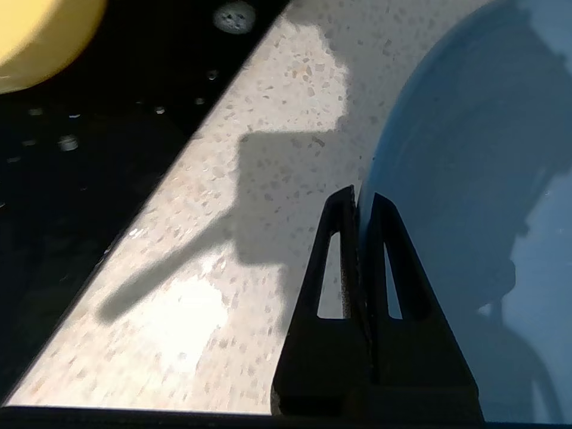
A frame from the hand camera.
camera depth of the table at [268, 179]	17 cm.
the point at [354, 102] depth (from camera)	18 cm.
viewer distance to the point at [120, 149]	17 cm.
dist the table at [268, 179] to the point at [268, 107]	3 cm.
